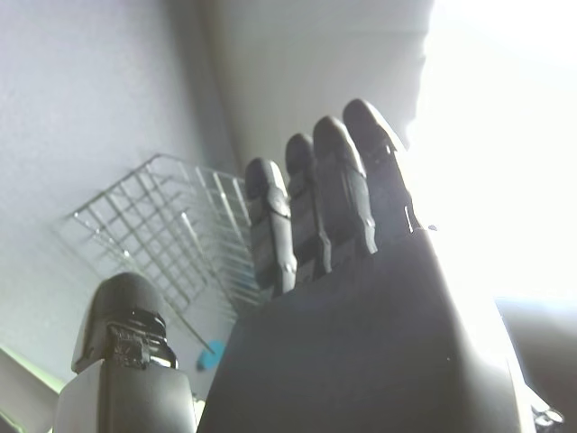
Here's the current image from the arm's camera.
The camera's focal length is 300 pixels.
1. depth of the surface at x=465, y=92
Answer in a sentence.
The surface at x=465, y=92 sits 14.1 inches from the camera.
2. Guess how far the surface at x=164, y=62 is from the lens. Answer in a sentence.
The surface at x=164, y=62 sits 14.9 inches from the camera.
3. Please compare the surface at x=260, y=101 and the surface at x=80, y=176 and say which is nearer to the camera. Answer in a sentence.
When the surface at x=260, y=101 and the surface at x=80, y=176 are compared by distance to the camera, the closer is the surface at x=80, y=176.
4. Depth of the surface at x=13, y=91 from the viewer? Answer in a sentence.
The surface at x=13, y=91 lies at roughly 10.2 inches from the camera.
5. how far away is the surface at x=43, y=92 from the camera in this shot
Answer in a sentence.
The z-distance from the camera to the surface at x=43, y=92 is 11.1 inches.
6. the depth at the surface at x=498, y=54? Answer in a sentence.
The estimated depth of the surface at x=498, y=54 from the camera is 12.7 inches.
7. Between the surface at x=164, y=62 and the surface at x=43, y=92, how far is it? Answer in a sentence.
The estimated distance from the surface at x=164, y=62 to the surface at x=43, y=92 is 5.7 inches.
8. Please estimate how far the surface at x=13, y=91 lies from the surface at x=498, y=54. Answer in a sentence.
Measured in 3D, the distance from the surface at x=13, y=91 to the surface at x=498, y=54 is 19.1 inches.
